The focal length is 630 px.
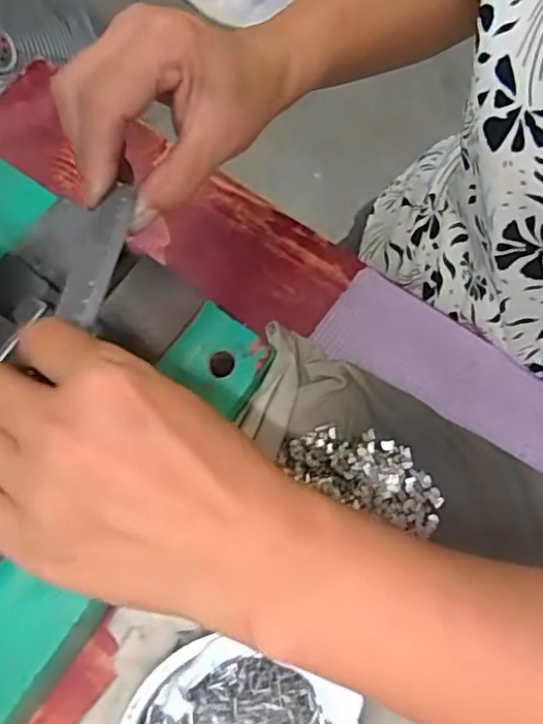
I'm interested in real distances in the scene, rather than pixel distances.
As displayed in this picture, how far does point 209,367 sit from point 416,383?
5.17 inches

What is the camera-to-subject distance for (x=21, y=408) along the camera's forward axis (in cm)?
20.2

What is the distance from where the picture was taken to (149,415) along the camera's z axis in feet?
0.659

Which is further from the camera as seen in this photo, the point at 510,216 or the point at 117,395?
the point at 510,216

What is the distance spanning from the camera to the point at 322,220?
1.245m

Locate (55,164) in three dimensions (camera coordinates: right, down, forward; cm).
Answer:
(-15.5, -14.3, 45.9)

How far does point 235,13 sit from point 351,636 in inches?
56.39

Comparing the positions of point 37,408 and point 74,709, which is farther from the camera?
point 74,709

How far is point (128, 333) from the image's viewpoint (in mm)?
347

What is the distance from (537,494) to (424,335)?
0.117 meters

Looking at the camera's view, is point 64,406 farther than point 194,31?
No

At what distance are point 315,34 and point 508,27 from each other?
10.8cm

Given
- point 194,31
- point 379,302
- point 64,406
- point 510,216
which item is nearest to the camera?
point 64,406

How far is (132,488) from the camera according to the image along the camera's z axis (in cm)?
19.7

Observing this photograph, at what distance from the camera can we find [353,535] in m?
0.201

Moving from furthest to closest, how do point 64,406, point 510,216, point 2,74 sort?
point 2,74
point 510,216
point 64,406

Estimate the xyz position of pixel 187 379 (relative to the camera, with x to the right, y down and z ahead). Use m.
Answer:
(-0.045, 0.009, 0.349)

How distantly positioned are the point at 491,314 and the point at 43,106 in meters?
0.354

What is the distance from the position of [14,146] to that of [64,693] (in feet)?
1.172

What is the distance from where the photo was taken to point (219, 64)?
0.275 metres

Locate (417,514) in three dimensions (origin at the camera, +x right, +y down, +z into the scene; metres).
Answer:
(0.086, 0.088, 0.368)

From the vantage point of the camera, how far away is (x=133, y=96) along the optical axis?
10.10 inches

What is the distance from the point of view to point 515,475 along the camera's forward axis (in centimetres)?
37.2
